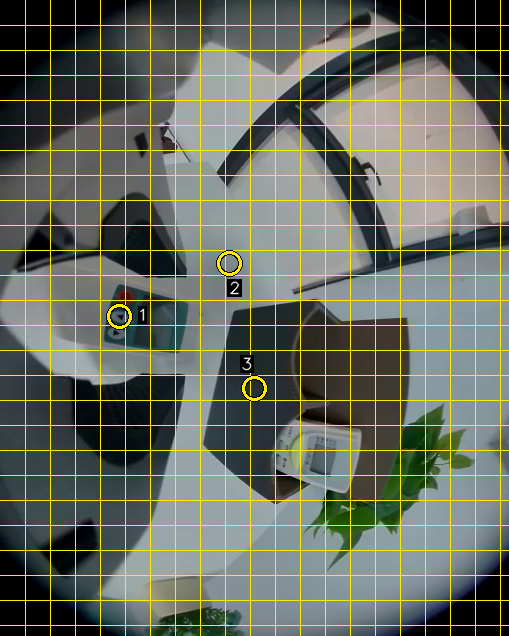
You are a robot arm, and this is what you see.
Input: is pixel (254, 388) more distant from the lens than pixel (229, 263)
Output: no
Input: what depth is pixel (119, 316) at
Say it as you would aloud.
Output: nine centimetres
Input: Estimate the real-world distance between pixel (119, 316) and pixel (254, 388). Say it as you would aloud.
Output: twelve centimetres
